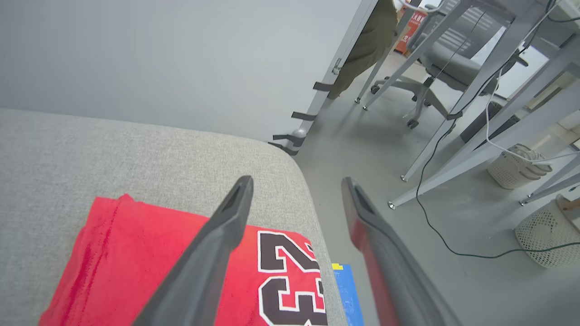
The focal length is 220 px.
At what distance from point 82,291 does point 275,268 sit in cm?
15.5

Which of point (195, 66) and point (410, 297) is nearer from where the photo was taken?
point (410, 297)

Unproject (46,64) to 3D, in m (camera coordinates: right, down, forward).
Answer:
(-0.452, -0.183, 0.390)

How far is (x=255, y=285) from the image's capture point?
20.9 centimetres

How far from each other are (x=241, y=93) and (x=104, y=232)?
41.1cm

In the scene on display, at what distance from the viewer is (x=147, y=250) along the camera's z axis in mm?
183

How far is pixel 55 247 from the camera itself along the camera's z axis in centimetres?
18.2

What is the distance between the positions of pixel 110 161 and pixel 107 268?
14.3 centimetres

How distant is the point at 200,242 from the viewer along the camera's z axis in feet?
0.235

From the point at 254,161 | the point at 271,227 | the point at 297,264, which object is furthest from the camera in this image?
the point at 254,161

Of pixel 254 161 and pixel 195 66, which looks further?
pixel 195 66

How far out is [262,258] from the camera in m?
0.233

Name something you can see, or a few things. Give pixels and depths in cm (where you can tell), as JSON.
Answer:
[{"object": "garment", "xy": [136, 267], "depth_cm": 17.3}, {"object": "blue sheet", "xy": [347, 289]}, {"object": "office chair", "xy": [434, 68]}]

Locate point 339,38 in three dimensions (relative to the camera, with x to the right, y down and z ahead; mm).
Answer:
(106, -255, 455)

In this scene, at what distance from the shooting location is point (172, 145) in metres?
0.313

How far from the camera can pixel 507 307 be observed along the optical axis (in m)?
0.841

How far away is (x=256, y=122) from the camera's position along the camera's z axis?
1.947ft

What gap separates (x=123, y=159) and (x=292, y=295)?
24.7 centimetres
